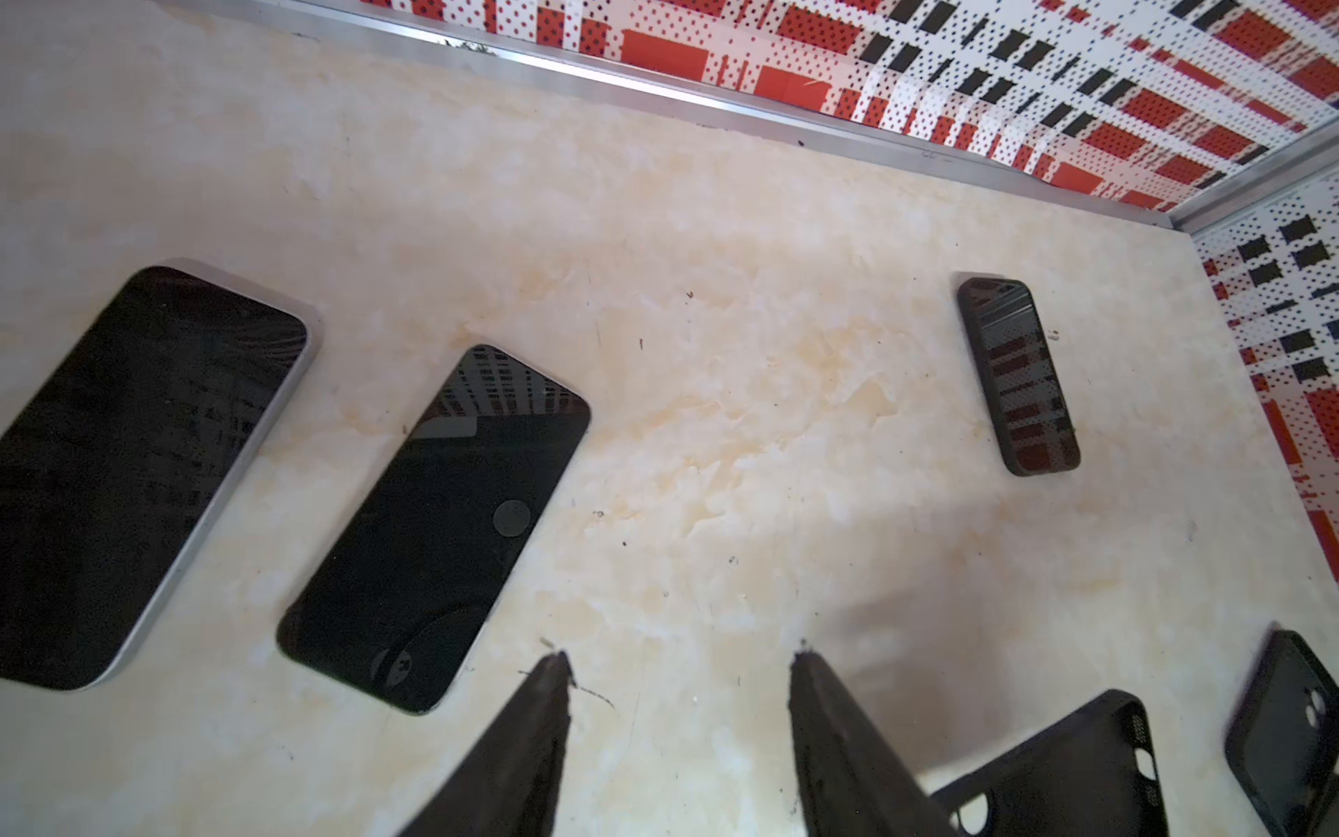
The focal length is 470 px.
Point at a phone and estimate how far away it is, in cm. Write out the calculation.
Position in the image: (388, 614)
Endpoints: (371, 490), (511, 569)
Size in the image = √((511 − 371)² + (569 − 490)²) = 161 px
True size ≈ 6.9 cm
Distance = focal length × true size ÷ size in the image = 470 × 6.9 ÷ 161 = 20.1 cm
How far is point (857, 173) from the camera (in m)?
0.38
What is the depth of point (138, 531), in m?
0.18
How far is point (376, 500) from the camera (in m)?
0.21
